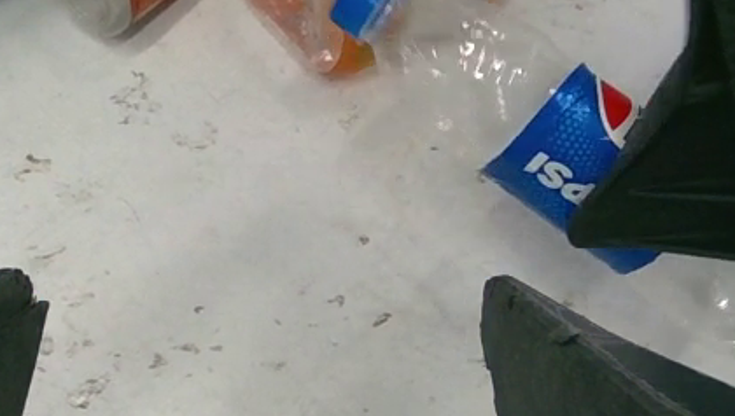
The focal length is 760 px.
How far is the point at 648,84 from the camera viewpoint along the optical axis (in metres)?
0.47

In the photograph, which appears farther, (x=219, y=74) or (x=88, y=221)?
(x=219, y=74)

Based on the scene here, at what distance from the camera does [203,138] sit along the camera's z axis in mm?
423

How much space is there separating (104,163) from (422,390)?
210 mm

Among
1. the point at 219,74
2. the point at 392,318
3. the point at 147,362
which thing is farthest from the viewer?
the point at 219,74

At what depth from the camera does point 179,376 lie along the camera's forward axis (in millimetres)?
360

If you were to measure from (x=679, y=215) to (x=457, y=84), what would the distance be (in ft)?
0.60

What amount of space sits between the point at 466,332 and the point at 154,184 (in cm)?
18.3

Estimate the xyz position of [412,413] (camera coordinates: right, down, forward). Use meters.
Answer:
(0.020, 0.098, 0.366)

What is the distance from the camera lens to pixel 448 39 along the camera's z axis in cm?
44.3

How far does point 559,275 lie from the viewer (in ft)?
1.34

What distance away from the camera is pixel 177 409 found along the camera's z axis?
352 mm

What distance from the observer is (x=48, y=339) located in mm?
359

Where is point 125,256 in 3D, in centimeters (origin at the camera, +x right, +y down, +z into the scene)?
(-12.7, 2.5, 38.5)

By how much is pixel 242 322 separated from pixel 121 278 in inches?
2.63

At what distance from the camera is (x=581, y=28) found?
1.612 ft

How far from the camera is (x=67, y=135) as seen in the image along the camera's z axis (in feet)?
1.36

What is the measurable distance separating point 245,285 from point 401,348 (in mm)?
84

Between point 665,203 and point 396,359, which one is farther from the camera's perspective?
point 396,359

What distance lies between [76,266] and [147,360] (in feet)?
0.21

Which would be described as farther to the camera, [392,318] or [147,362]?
[392,318]

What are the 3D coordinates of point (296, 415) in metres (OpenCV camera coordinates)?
(-0.034, 0.098, 0.358)

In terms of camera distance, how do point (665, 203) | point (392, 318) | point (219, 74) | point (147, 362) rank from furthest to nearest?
point (219, 74) → point (392, 318) → point (147, 362) → point (665, 203)
